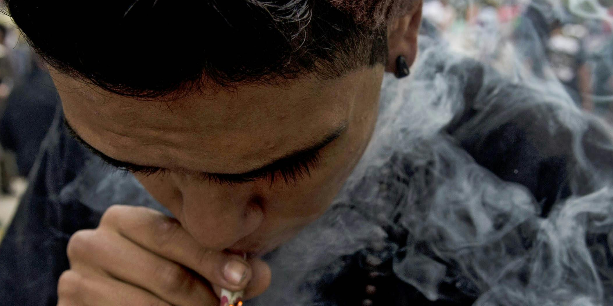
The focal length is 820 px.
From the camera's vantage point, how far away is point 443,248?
1008 millimetres

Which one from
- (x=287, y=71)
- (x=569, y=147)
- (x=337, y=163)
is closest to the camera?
(x=287, y=71)

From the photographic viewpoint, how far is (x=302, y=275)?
1030 millimetres

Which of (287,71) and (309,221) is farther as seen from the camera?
(309,221)

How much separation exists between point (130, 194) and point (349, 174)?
13.7 inches

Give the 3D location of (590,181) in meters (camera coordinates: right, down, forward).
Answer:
(0.35, 0.04, 1.00)

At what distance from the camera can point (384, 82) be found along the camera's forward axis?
3.28 feet

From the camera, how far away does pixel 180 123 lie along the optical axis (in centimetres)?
75

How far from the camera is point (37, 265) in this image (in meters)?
1.21

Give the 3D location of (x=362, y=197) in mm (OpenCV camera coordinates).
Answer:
(70, 57, 1015)

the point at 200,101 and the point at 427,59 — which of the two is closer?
the point at 200,101

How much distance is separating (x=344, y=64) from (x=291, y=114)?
0.07 metres

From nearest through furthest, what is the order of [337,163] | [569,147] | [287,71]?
[287,71], [337,163], [569,147]

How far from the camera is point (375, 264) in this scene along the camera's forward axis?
1006 millimetres

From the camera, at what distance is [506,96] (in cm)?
106

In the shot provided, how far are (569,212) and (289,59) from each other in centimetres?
46

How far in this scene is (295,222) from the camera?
3.01 ft

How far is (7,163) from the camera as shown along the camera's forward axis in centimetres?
895

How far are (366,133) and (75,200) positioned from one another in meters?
0.50

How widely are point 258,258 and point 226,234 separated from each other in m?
0.10

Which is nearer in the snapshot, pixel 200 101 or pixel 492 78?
pixel 200 101

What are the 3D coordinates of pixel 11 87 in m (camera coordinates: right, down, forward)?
(-3.13, -0.67, 8.97)

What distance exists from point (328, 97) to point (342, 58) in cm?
4
